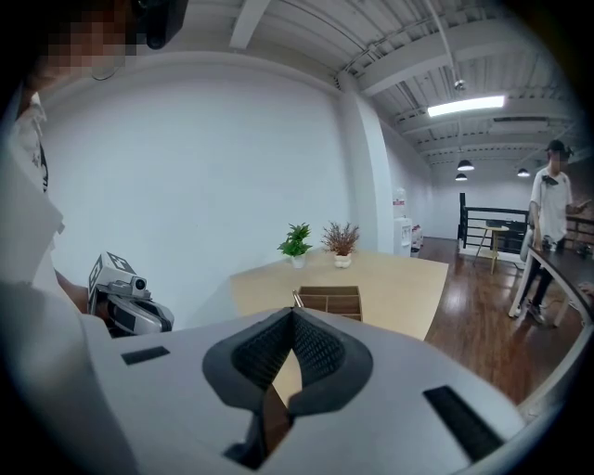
the spot at [310, 273] observed depth	83 centimeters
the spot at [386, 156] distance from the dried plant at [342, 242]	162 centimeters
